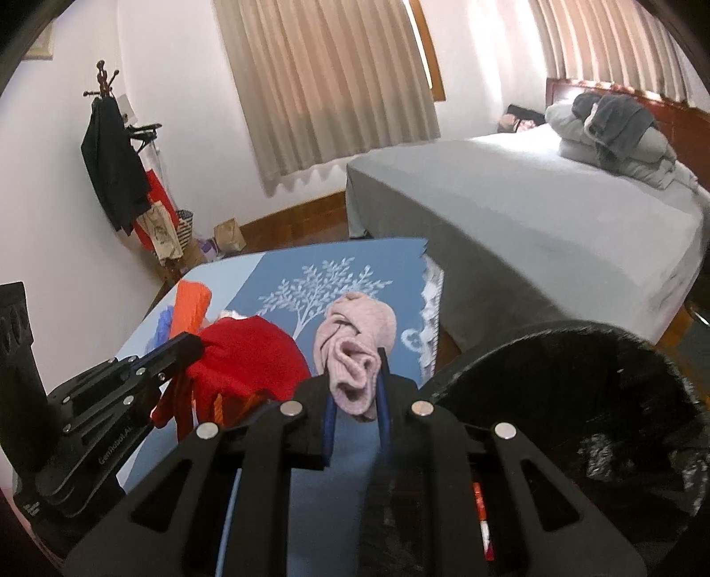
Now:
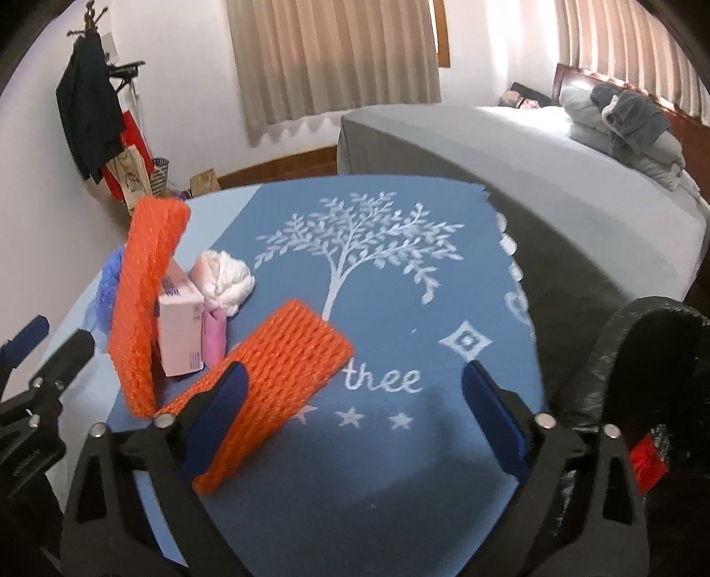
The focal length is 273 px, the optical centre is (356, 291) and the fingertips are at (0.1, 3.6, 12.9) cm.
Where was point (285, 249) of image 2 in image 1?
[274, 307]
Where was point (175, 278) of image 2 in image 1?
[205, 329]
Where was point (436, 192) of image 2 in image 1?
[385, 253]
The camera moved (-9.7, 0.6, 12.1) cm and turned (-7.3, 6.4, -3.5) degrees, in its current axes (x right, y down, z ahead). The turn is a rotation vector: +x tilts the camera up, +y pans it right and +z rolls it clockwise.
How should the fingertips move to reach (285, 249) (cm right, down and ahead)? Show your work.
In image 1: (274, 307)
Lens distortion: small
Without the rotation = (274, 307) rotated by (7.3, -6.4, 3.5) degrees = (239, 266)
Disparity in x = 239 - 285 = -46 px
Pixels from centre = 239 - 356 = -117 px
Depth = (focal length * move right - pixels from centre * move ahead) / disparity = (273 * (-9.7) - (-117) * 12.1) / (-46) = (-2648.1 - (-1415.7)) / (-46) = -1232.4 / (-46) = 26.8 cm
Right of the camera ~ -7.2 cm
Down from the camera ~ -4.3 cm
Offset = (right, down, depth) - fingertips = (-7.2, -4.3, 26.8) - (0.1, 3.6, 12.9) = (-7.3, -7.9, 13.9) cm
Would the fingertips close on that exact spot? no
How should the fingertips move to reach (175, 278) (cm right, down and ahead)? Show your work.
In image 1: (205, 329)
Lens distortion: too large to triangulate
Depth by eye ~ 15.5 cm
Right of the camera ~ -12.2 cm
Down from the camera ~ -0.9 cm
Offset = (right, down, depth) - fingertips = (-12.2, -0.9, 15.5) - (0.1, 3.6, 12.9) = (-12.3, -4.5, 2.6) cm
Would the fingertips close on that exact spot? no
